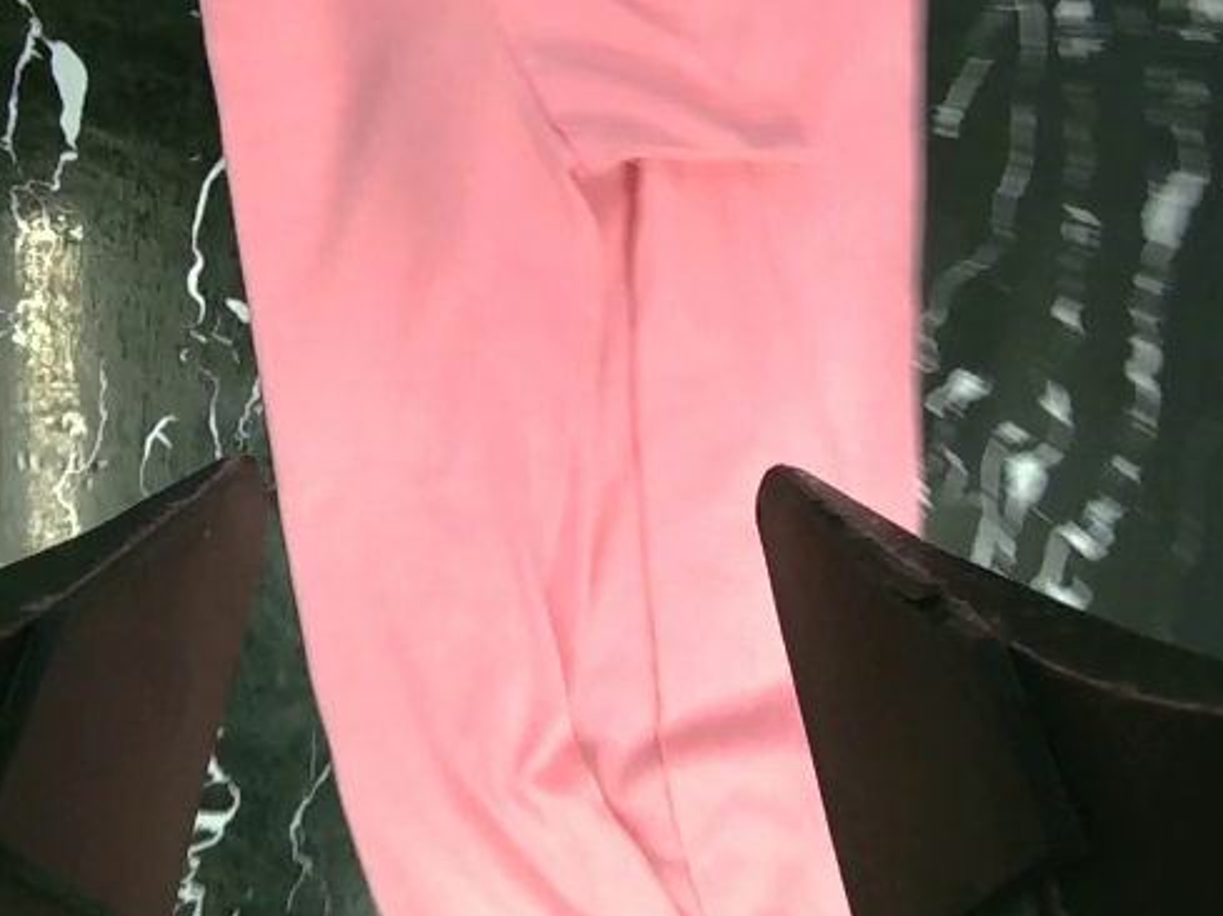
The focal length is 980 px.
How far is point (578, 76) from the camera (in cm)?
28.7
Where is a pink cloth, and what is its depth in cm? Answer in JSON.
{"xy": [561, 28], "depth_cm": 28.3}
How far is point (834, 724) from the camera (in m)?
0.12
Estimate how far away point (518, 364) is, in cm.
30.1
